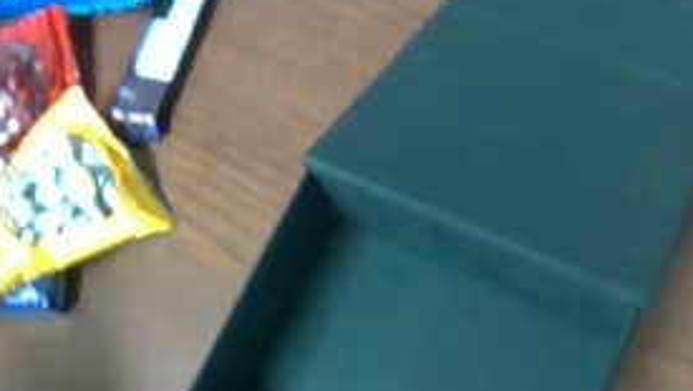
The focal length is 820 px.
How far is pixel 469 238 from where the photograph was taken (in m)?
0.44

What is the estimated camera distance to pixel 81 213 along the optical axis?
53.5cm

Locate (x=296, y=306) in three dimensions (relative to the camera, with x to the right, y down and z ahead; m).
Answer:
(-0.029, 0.069, 0.506)

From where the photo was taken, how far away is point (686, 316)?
46.1 centimetres

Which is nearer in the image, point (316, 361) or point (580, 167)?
point (580, 167)

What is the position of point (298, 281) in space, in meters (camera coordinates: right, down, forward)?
(-0.027, 0.052, 0.501)

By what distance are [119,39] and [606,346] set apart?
40.3cm

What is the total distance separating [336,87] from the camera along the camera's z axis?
0.57 m

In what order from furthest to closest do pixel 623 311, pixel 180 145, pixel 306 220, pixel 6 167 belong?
pixel 180 145, pixel 6 167, pixel 306 220, pixel 623 311

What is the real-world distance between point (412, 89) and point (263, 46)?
0.452 ft

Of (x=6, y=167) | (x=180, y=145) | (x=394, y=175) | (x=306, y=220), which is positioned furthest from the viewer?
(x=180, y=145)

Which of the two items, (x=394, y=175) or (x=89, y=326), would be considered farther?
(x=89, y=326)

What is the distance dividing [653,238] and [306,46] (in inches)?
11.08

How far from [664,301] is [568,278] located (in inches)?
3.83

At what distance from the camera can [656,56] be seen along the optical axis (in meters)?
0.53

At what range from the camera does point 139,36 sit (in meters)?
0.62

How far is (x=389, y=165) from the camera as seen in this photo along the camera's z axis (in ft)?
1.50

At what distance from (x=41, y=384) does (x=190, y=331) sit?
10.2cm

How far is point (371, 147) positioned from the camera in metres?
0.47

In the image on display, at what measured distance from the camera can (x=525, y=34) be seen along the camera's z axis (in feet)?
1.80

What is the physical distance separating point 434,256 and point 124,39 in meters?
0.28

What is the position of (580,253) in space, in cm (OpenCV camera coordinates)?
(12.2, 3.0, 41.3)

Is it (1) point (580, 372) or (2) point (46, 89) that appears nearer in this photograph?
(1) point (580, 372)
